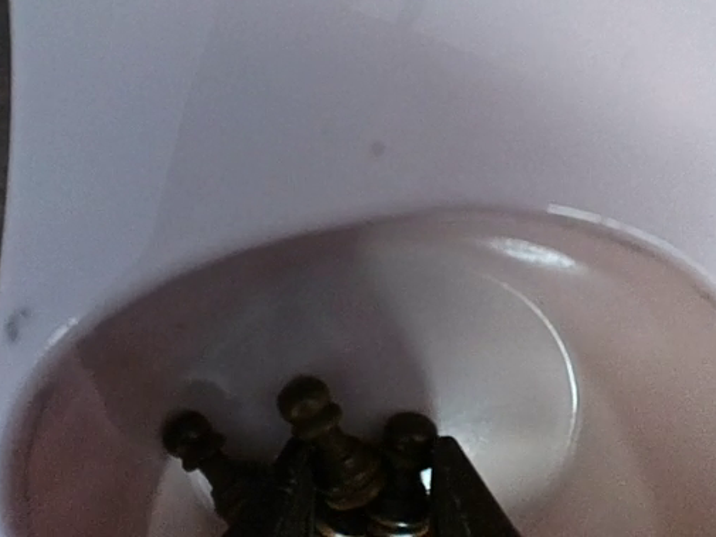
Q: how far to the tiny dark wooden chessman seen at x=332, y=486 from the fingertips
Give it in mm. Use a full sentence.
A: The gap from the gripper tips to the tiny dark wooden chessman seen at x=332, y=486 is around 13 mm.
